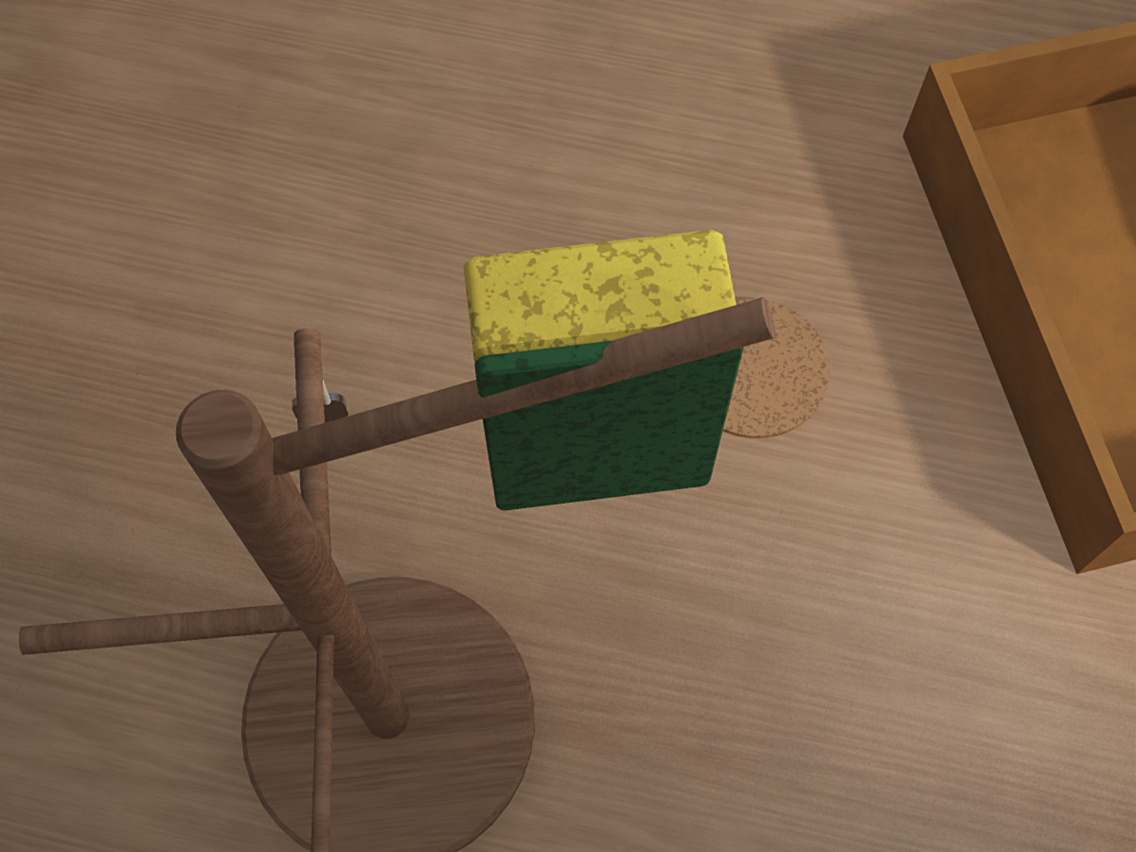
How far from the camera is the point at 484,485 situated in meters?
0.83

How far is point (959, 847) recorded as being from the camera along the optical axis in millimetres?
755

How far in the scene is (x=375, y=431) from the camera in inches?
15.69

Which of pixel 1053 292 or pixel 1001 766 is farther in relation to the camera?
pixel 1053 292

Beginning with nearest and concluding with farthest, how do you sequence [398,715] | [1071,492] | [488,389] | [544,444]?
[488,389], [544,444], [398,715], [1071,492]

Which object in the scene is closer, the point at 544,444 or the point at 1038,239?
the point at 544,444

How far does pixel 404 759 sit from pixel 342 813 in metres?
0.04

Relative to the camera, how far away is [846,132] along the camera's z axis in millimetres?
924

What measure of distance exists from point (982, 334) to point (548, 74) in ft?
1.06

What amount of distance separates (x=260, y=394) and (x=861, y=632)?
1.226 feet

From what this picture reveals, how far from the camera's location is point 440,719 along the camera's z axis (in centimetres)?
76.6

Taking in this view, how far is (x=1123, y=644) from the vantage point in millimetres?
797

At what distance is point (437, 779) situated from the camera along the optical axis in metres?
0.76

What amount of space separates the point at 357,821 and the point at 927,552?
0.35 m

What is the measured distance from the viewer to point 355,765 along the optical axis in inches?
29.81

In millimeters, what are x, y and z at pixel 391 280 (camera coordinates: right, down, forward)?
(-108, -89, 882)

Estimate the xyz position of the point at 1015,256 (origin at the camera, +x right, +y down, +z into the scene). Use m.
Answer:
(0.250, -0.095, 0.804)
